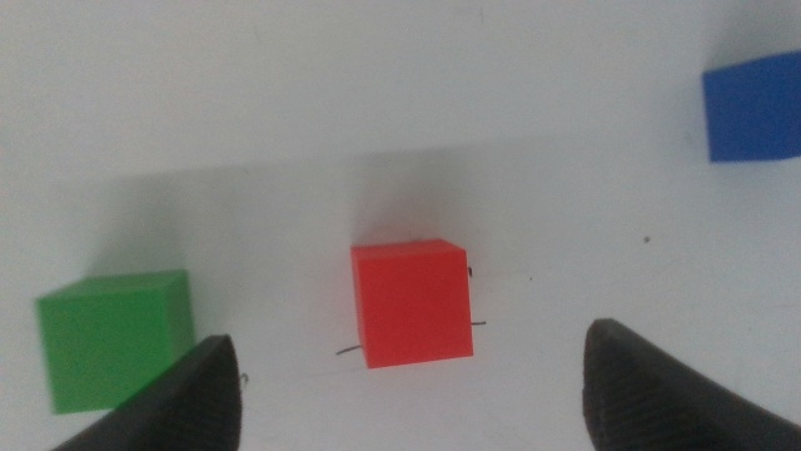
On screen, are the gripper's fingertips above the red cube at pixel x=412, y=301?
No.
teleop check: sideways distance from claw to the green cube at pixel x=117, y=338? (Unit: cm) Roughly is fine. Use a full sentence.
Measured left/right from the fingertips, the green cube at pixel x=117, y=338 sits 12cm left.
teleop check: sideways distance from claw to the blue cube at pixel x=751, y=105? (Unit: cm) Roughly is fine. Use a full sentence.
Measured left/right from the fingertips, the blue cube at pixel x=751, y=105 sits 18cm right.
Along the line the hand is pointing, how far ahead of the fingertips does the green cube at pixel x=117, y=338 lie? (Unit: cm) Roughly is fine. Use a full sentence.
The remaining forward travel before the fingers are even with the green cube at pixel x=117, y=338 is 10cm.
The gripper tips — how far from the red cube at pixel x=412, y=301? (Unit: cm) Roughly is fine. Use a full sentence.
The red cube at pixel x=412, y=301 is located 12cm from the end effector's fingertips.
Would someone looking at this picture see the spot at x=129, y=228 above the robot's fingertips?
Yes.
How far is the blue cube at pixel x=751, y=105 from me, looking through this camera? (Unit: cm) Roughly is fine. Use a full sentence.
The estimated depth of the blue cube at pixel x=751, y=105 from the camera is 30cm.
